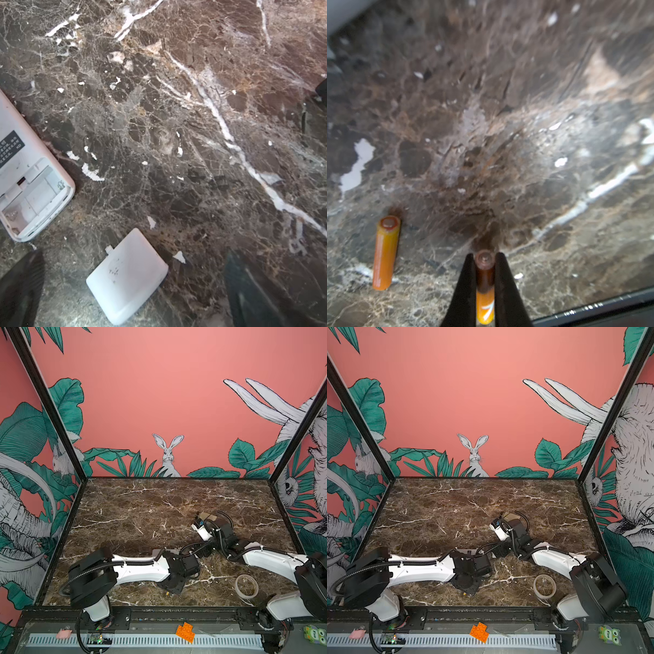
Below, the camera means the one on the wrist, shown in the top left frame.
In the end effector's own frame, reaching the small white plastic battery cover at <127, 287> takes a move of zero centimetres left, six centimetres down and three centimetres forward.
